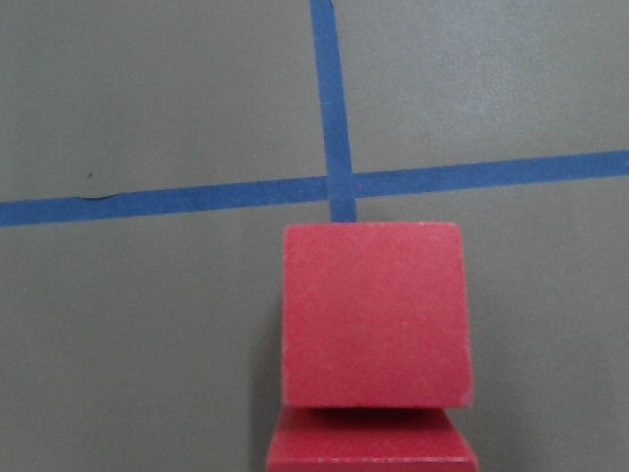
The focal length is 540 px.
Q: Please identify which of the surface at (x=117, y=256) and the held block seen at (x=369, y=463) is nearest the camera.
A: The held block seen at (x=369, y=463).
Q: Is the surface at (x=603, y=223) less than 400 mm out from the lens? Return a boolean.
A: True
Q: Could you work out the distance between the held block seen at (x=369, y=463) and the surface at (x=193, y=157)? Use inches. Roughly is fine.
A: I get 5 in.
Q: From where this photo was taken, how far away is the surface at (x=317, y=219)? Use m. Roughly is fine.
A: The camera is 0.20 m from the surface at (x=317, y=219).
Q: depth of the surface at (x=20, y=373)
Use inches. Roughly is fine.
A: Its depth is about 8 in.
